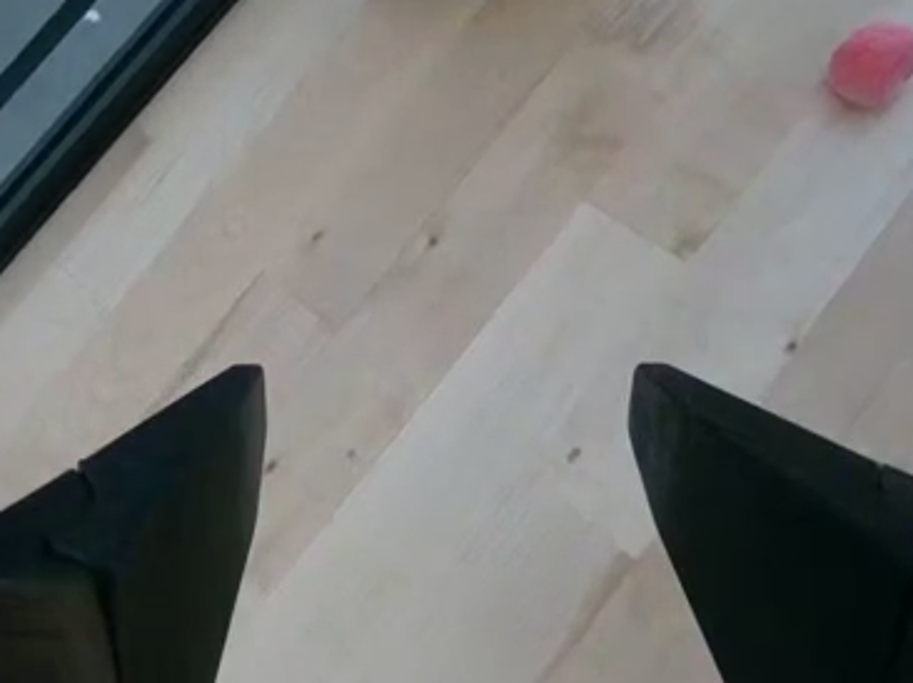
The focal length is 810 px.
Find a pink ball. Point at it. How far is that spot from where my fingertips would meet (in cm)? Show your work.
Where the fingertips would meet: at (455, 407), depth ≈ 11.0 cm
Pink ball: at (876, 58), depth ≈ 28.8 cm
Ahead = object depth - fingertip depth = 28.8 - 11.0 = 17.8 cm
Right of the fingertips ≈ 16.8 cm
Down from the fingertips ≈ -9.4 cm
Straight-line distance = sqrt(ahead^2 + right^2 + down^2) = sqrt(17.8^2 + 16.8^2 + (-9.4)^2) = 26.2 cm
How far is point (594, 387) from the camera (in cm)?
29.6
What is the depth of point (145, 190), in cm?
38.7
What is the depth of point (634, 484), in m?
0.281
